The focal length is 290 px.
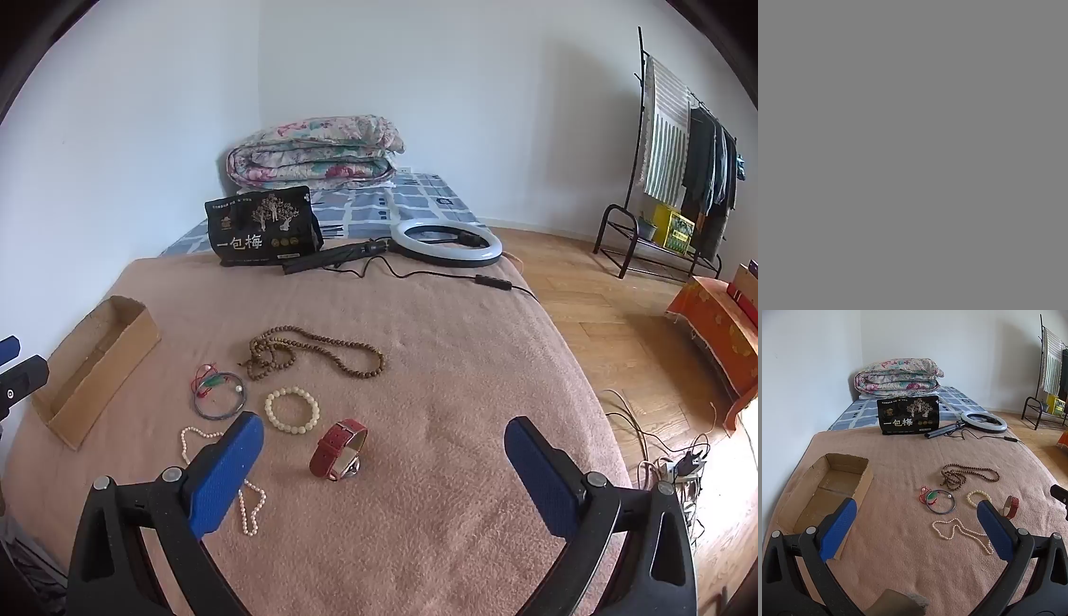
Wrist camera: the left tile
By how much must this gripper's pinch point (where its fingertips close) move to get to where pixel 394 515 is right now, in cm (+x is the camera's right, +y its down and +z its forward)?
(1.0, 12.8, 9.0)

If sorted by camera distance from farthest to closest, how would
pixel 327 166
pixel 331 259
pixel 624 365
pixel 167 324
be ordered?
pixel 327 166 → pixel 624 365 → pixel 331 259 → pixel 167 324

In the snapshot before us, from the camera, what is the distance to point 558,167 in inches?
51.19

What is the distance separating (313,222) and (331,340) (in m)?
0.261

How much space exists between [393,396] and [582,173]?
6.180 feet

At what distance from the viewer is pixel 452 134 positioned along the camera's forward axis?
1259 millimetres

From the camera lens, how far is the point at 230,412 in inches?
11.44

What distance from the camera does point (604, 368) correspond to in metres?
0.769

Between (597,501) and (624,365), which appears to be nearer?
(597,501)

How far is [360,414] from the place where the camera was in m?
0.300

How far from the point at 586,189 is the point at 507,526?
1.966 metres

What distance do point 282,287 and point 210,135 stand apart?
37.14 inches

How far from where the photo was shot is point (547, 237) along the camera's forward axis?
1577mm

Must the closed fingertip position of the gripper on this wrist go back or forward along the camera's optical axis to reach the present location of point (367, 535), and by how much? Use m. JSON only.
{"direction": "forward", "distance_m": 0.075}

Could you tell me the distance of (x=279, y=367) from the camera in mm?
343

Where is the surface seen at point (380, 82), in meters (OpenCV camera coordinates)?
(-0.005, -1.248, 1.079)

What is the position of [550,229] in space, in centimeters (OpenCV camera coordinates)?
(108.1, -64.4, 157.1)

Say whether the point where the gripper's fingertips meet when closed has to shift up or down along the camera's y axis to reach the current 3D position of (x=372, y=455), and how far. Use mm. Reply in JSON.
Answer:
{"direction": "down", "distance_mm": 86}

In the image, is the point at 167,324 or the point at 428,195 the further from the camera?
the point at 428,195

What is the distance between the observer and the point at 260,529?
198 mm

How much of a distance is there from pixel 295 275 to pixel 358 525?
435mm

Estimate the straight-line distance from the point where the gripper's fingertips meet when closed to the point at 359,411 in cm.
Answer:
18.4

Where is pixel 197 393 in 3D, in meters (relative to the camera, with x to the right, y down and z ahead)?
(-0.228, 0.081, 0.304)

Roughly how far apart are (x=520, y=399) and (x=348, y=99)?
1.543 meters

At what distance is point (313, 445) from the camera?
27.1 centimetres

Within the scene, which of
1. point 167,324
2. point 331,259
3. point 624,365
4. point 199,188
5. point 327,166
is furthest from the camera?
point 327,166

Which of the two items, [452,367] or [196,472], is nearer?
[196,472]
